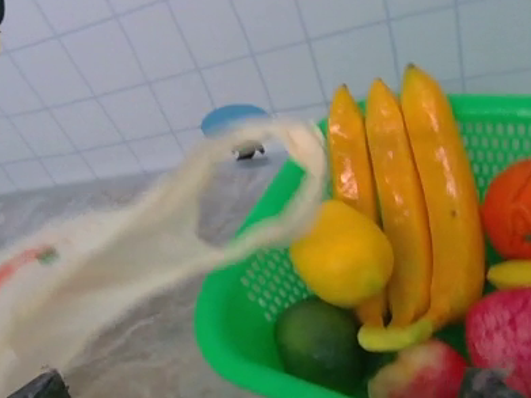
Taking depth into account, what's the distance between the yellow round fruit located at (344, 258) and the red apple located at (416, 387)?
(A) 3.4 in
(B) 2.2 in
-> A
